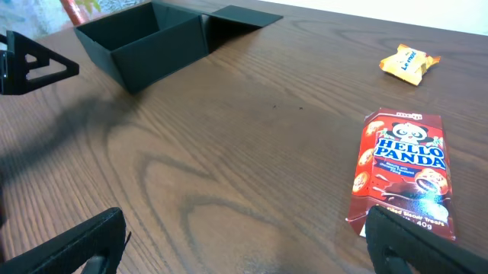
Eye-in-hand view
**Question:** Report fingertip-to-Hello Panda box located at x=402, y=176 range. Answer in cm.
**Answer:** around 18.0 cm

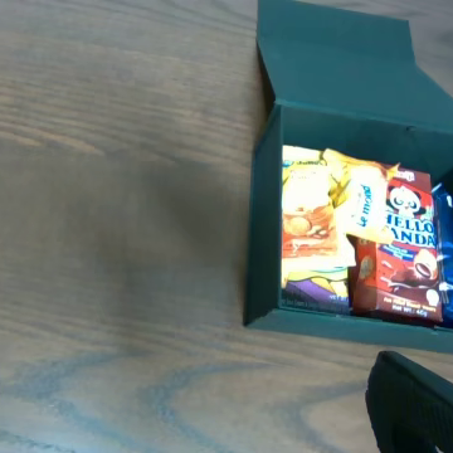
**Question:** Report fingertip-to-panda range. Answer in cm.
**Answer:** around 34.2 cm

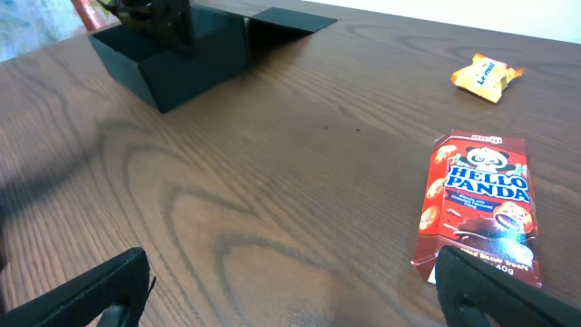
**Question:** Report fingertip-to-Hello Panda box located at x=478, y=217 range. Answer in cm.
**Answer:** around 17.6 cm

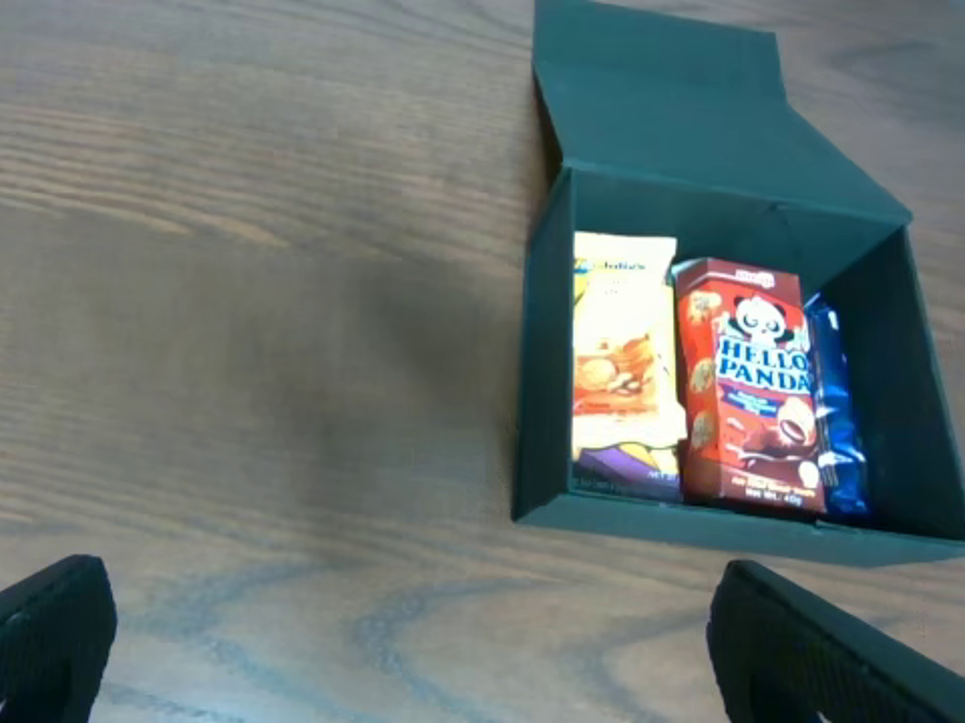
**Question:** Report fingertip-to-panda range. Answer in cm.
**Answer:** around 33.4 cm

